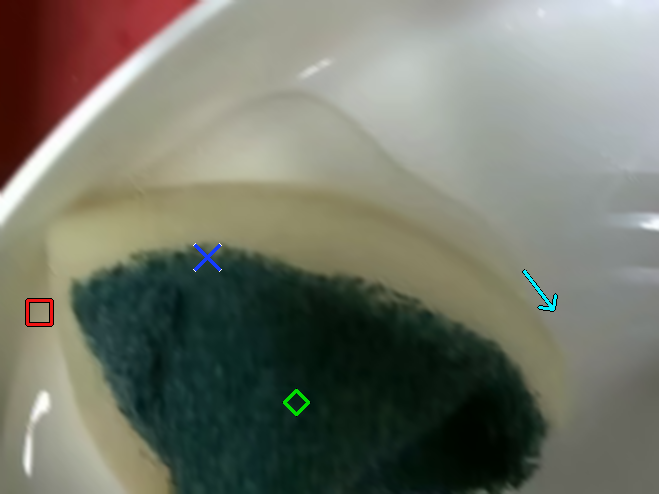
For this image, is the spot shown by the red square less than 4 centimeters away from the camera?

Nope

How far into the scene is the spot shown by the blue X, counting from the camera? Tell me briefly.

Looks like 8.9 centimeters.

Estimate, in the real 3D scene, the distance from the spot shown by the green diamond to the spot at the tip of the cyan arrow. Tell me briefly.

Around 4.3 centimeters.

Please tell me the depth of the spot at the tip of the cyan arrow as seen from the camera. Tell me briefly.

The spot at the tip of the cyan arrow sits about 11.4 centimeters away.

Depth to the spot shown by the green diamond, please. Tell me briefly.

The spot shown by the green diamond sits about 9.1 centimeters away.

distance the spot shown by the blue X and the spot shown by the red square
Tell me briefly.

Best guess: 2.2 centimeters.

